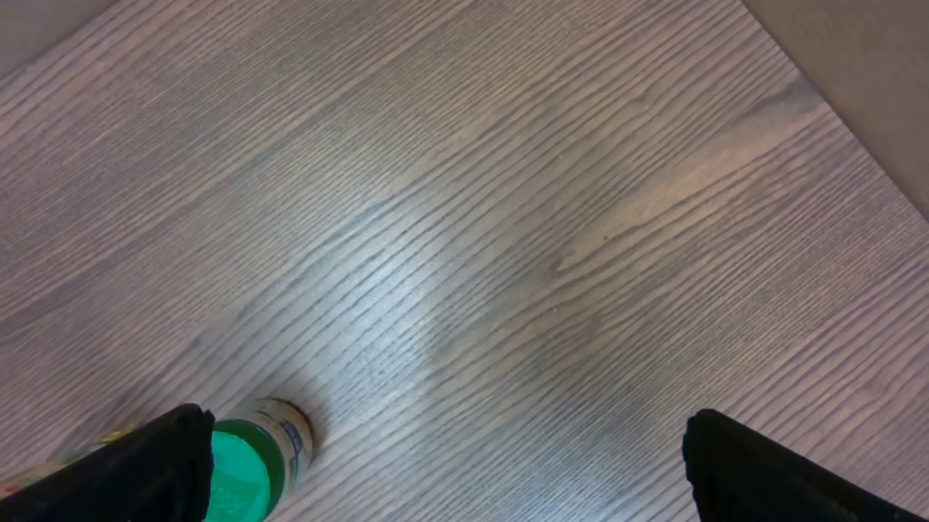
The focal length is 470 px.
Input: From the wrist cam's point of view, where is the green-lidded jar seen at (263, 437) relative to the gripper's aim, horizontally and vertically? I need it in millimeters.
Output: 117 mm to the left / 139 mm down
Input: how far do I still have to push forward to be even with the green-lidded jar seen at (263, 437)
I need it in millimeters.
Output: 135 mm
